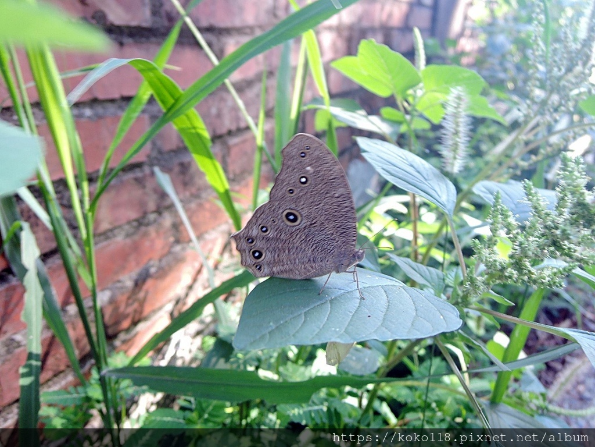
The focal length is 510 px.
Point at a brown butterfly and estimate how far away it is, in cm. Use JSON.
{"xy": [303, 218], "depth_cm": 15.5}
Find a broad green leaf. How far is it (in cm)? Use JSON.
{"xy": [232, 383], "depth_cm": 15.9}
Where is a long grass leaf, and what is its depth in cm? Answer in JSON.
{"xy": [185, 130], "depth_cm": 16.9}
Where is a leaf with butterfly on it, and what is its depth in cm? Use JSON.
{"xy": [340, 312], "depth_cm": 12.0}
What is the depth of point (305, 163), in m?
0.15
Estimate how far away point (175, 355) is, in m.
0.25
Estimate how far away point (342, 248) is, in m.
0.16
